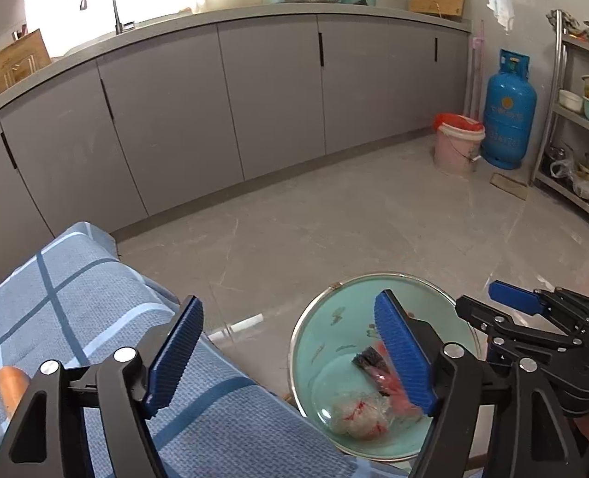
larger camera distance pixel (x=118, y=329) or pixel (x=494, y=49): pixel (x=494, y=49)
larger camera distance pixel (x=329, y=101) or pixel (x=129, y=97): pixel (x=329, y=101)
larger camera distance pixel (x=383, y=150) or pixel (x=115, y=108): pixel (x=383, y=150)
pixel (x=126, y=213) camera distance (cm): 99
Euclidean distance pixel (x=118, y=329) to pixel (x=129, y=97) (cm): 88
